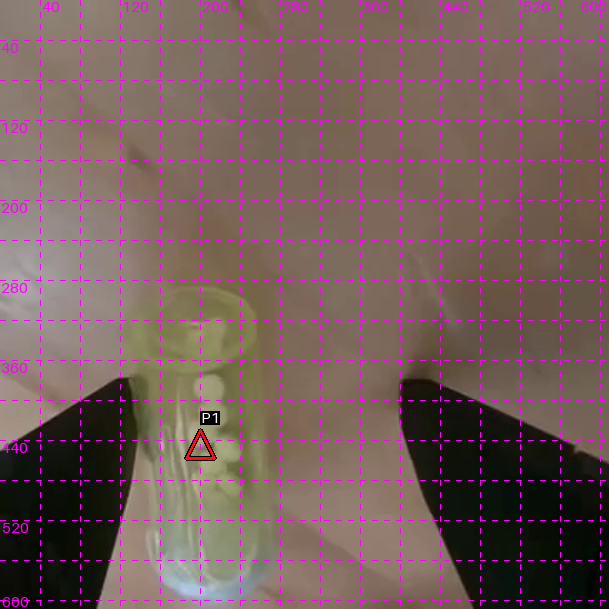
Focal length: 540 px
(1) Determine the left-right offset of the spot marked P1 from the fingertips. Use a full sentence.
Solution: Relative to the jaws, the side-to-side position of the spot marked P1 is 1.5 cm left.
